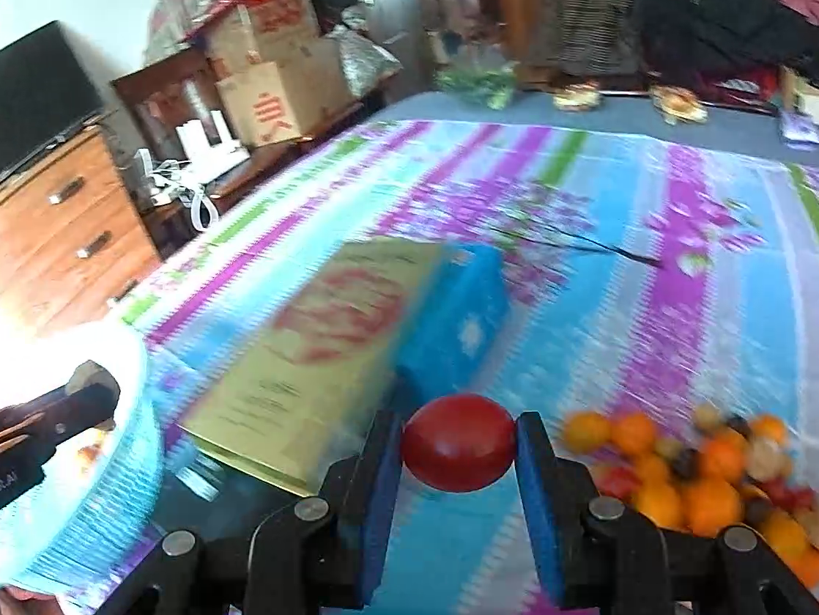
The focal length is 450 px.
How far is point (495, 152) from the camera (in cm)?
83.1
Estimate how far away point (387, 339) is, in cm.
31.6
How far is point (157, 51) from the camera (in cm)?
125.6
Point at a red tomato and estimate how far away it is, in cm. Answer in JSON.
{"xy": [460, 438], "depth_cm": 11.1}
